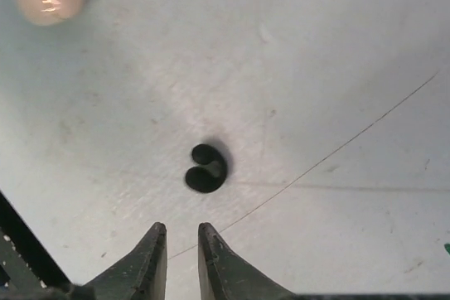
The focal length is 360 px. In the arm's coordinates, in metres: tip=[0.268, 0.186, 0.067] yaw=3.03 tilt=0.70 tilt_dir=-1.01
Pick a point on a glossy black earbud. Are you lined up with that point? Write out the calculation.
Glossy black earbud: at (205, 176)
Where the gripper would land, going straight down: (232, 183)
Error right in the picture: about -0.013 m
Error up in the picture: about 0.005 m
Picture right, in the arm's axes = (cos(yaw), sin(yaw)) = (cos(3.03), sin(3.03)) = (-0.994, 0.111)
Picture up, in the arm's axes = (-sin(yaw), cos(yaw)) = (-0.111, -0.994)
Move = error right * picture right + error up * picture up = -0.013 * (-0.994, 0.111) + 0.005 * (-0.111, -0.994) = (0.012, -0.006) m
Goal = tip + move = (0.268, 0.186) + (0.012, -0.006) = (0.280, 0.180) m
Length of the move = sqrt(0.012^2 + (-0.006)^2) = 0.013 m
Lined up (within 0.02 m)? 0.013 < 0.02, so yes
